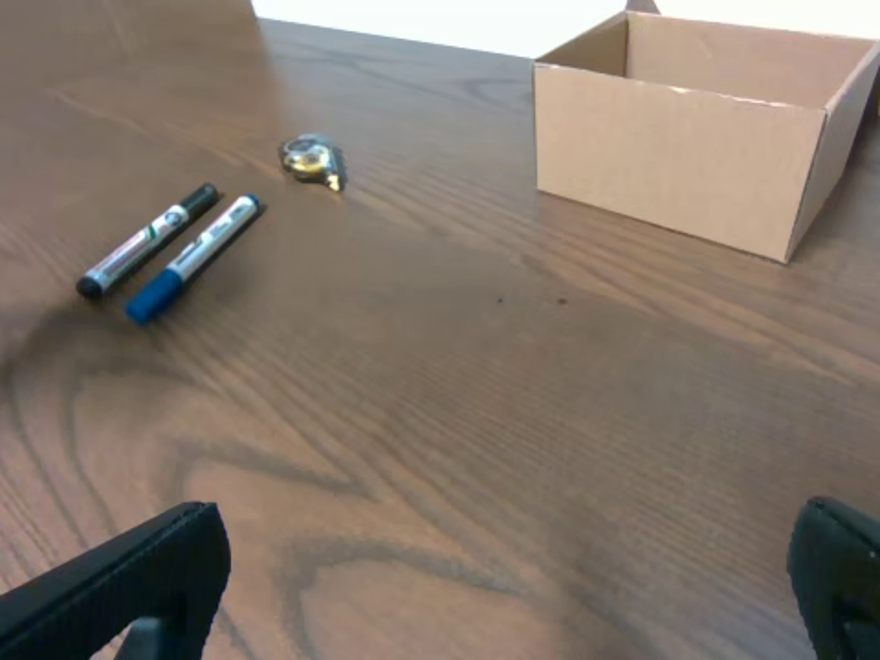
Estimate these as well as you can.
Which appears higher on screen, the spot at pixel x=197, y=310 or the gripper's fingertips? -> the spot at pixel x=197, y=310
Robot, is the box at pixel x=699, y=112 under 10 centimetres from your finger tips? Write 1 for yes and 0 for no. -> 0
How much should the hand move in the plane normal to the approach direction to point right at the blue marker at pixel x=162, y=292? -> left: 22.4 centimetres, then down: 6.7 centimetres
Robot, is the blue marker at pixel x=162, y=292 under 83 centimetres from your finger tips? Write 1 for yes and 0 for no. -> 1
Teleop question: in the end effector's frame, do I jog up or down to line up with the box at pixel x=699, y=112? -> up
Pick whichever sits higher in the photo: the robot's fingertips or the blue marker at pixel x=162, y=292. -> the blue marker at pixel x=162, y=292
